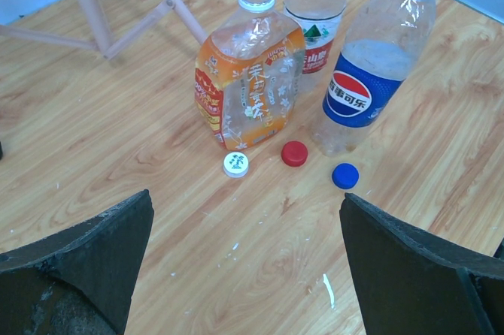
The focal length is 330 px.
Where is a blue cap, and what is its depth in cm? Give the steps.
Pixel: (346, 173)
Opposite edges: (336, 167), (354, 185)
Span in pixels = sqrt((354 - 336)^2 + (185 - 167)^2) = 25 px
Real span: about 3.0 cm
Depth = focal length * real span / span in pixels = 330 * 3.0 / 25 = 39.6 cm
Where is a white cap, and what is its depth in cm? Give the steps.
Pixel: (235, 160)
Opposite edges: (223, 164), (248, 164)
Span in pixels = 248 - 223 = 25 px
Real span: about 2.9 cm
Depth = focal length * real span / span in pixels = 330 * 2.9 / 25 = 38.3 cm
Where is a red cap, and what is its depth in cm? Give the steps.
Pixel: (296, 150)
Opposite edges: (281, 153), (307, 153)
Span in pixels = 307 - 281 = 26 px
Real span: about 3.1 cm
Depth = focal length * real span / span in pixels = 330 * 3.1 / 26 = 39.3 cm
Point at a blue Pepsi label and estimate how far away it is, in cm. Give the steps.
Pixel: (359, 92)
Opposite edges: (329, 84), (383, 107)
Span in pixels = sqrt((383 - 329)^2 + (107 - 84)^2) = 59 px
Real span: about 5.6 cm
Depth = focal length * real span / span in pixels = 330 * 5.6 / 59 = 31.3 cm
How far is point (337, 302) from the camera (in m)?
0.328
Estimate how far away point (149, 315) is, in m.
0.315
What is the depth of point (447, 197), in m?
0.388
